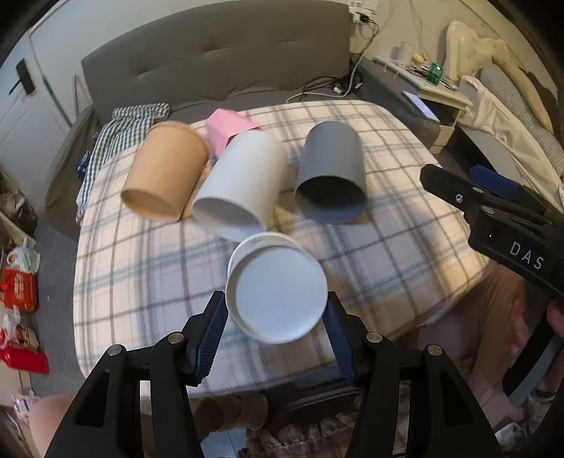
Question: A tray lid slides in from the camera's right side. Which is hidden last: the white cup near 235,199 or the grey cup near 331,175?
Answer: the white cup

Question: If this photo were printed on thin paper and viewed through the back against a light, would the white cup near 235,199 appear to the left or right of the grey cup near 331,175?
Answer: right

